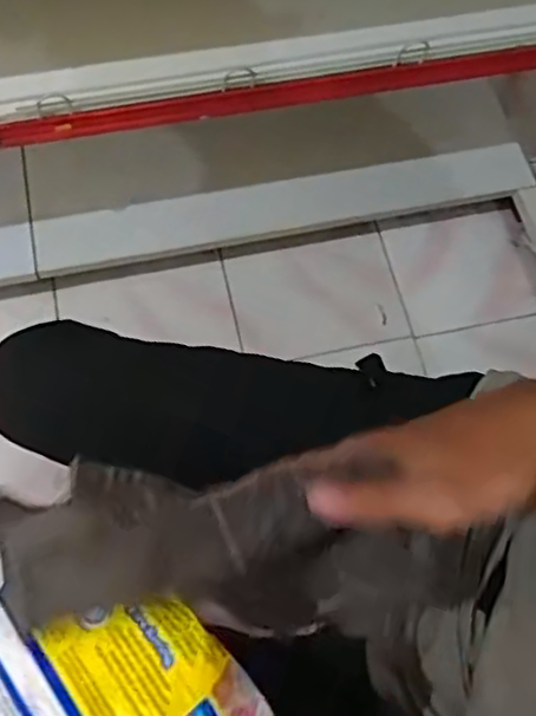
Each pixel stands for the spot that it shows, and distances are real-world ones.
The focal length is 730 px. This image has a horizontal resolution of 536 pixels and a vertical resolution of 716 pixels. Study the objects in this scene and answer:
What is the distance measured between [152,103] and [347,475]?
628mm

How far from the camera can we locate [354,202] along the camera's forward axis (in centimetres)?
123.0

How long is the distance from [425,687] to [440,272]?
2.743 ft

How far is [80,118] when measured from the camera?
851 mm

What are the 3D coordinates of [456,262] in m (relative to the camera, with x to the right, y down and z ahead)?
(0.324, -0.178, 1.277)

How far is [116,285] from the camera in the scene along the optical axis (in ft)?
3.980

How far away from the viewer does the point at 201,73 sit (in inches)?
33.16

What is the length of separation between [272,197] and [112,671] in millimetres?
956

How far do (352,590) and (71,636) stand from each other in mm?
148

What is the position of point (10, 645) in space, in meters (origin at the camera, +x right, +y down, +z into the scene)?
(-0.122, 0.129, 0.360)

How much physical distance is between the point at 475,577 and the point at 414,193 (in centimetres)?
81.5

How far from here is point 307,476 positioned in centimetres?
38.5

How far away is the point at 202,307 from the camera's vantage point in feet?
4.171

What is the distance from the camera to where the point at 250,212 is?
3.973 ft

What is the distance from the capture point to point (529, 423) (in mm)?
422

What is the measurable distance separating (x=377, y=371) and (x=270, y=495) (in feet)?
0.966

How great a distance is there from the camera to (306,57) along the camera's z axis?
0.855 m

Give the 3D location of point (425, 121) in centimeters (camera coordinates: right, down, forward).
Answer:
(28.0, -43.3, 126.6)
